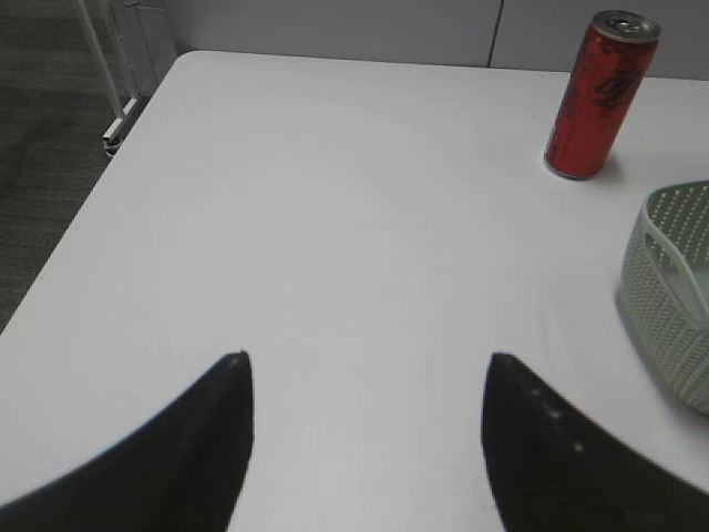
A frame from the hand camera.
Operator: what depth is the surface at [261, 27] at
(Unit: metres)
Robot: 0.663 metres
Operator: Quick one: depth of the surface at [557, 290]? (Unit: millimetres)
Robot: 443 millimetres
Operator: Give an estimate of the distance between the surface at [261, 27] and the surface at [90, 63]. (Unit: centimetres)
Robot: 162.8 centimetres
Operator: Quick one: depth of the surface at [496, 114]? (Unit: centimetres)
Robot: 60.9 centimetres
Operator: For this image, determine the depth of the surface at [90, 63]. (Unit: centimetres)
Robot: 198.9 centimetres
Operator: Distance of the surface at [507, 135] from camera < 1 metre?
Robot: Yes
